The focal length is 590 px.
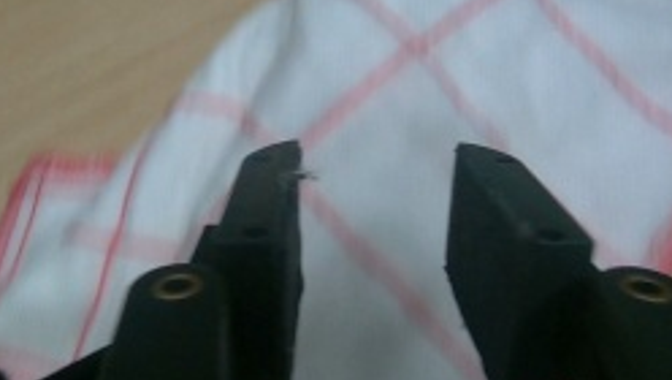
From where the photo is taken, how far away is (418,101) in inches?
7.65

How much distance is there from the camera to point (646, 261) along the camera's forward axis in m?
0.163

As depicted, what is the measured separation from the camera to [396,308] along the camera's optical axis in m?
0.160

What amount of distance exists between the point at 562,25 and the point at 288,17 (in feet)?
0.322

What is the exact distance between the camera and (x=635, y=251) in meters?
0.164

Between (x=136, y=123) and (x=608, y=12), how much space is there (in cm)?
17.0

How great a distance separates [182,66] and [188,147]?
0.120 ft

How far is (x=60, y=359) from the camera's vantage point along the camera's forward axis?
0.157 metres

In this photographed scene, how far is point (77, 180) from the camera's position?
0.186 metres

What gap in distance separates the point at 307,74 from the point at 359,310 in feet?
0.282

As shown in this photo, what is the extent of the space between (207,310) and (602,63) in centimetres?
17.6

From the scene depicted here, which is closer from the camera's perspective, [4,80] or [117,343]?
[117,343]

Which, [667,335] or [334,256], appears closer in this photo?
[667,335]

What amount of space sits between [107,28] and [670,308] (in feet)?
0.695

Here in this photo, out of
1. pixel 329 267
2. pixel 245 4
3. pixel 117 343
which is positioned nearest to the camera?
pixel 117 343

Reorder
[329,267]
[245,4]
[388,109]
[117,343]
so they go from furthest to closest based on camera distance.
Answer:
[245,4] > [388,109] > [329,267] > [117,343]

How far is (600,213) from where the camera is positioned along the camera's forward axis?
6.72 inches

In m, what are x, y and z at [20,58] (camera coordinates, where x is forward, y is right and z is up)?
(0.215, -0.118, 0.049)

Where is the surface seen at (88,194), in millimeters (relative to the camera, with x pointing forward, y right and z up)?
(183, -78, -1)

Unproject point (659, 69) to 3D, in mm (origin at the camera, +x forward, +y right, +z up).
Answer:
(196, 108, 40)

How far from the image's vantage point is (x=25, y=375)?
0.155m

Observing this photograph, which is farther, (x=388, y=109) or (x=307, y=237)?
(x=388, y=109)

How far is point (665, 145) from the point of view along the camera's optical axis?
0.181 m
